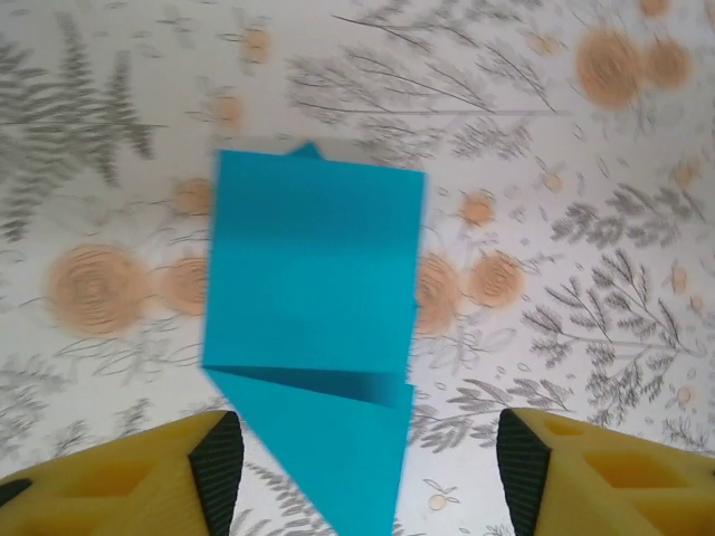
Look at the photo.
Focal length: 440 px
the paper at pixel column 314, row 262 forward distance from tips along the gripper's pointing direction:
111 millimeters
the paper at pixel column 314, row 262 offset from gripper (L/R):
left by 24 millimeters
